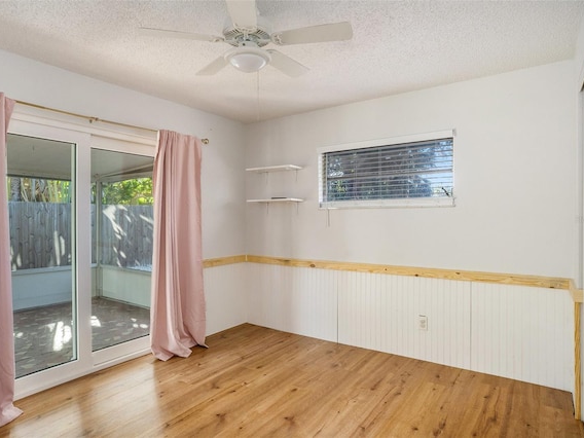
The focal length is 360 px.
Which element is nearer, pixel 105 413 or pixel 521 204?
pixel 105 413

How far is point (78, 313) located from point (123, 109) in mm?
1816

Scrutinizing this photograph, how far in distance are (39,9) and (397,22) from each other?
2061 mm

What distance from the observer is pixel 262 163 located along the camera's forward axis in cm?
445

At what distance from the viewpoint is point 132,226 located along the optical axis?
3.44 m

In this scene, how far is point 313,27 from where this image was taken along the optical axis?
1.77 metres

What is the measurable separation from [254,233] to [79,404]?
251 cm

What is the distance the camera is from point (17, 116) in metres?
2.56

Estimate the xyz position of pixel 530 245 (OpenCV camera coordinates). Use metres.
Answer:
(1.88, 0.21, 2.92)

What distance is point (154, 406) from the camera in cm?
251

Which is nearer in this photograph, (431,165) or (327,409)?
(327,409)

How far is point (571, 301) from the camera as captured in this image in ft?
9.12

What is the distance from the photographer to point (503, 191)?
3.02m

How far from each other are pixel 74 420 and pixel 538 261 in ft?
11.6

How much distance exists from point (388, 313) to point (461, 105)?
6.60ft

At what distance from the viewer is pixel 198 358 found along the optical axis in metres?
3.39

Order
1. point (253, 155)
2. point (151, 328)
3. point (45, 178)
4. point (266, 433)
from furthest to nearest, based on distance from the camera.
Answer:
point (253, 155) > point (151, 328) > point (45, 178) > point (266, 433)

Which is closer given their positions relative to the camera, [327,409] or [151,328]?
[327,409]

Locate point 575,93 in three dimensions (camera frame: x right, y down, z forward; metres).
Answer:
(2.06, -0.92, 2.70)

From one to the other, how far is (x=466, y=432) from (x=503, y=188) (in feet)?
6.09

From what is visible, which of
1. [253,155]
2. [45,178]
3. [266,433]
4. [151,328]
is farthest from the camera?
[253,155]

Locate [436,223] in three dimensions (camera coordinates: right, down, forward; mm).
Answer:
(1305, 41, 3318)

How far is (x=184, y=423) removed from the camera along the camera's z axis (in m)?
2.32
